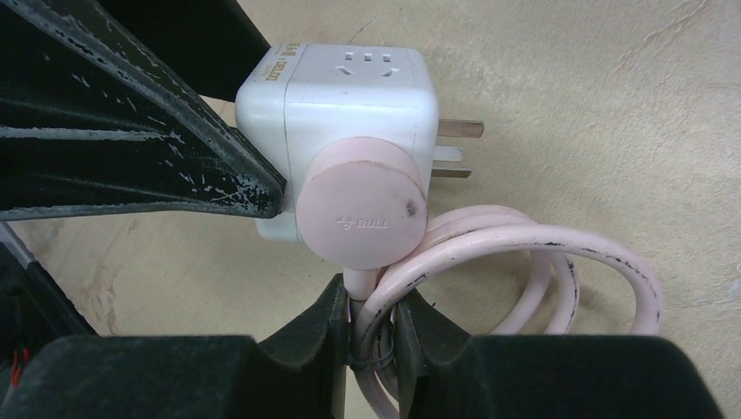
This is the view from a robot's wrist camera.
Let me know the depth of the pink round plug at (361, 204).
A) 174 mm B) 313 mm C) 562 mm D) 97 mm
D) 97 mm
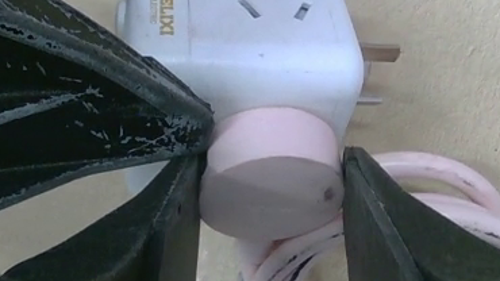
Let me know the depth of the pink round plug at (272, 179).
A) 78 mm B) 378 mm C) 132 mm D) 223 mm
C) 132 mm
